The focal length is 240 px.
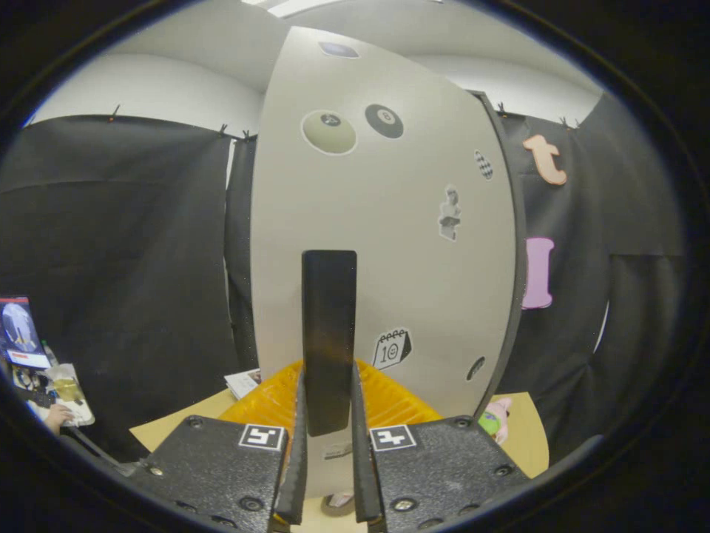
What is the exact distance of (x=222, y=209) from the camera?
3.705 ft

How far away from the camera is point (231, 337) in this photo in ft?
3.863

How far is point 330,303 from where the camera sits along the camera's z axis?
4.62 inches

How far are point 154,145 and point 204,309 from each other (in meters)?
1.015

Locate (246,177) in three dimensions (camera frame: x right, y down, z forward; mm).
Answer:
(-565, -559, 1129)

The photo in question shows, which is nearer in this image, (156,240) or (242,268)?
(156,240)

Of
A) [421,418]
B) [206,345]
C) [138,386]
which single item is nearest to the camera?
[421,418]

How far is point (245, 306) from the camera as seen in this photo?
1.157 metres

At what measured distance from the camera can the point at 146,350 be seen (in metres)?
0.740

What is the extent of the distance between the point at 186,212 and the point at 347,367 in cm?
121.5

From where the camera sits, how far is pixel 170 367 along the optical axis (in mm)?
830

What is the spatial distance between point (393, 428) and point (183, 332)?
4.076 ft

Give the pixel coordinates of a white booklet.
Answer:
(242, 382)

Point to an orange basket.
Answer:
[268,403]

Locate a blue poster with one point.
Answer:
(13, 329)

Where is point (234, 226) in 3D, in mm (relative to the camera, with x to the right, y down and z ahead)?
(-630, -252, 1150)

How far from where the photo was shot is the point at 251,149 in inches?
44.32

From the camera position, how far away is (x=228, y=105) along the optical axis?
1.062 metres

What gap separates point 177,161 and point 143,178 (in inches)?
8.58

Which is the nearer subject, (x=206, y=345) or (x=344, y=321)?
(x=344, y=321)
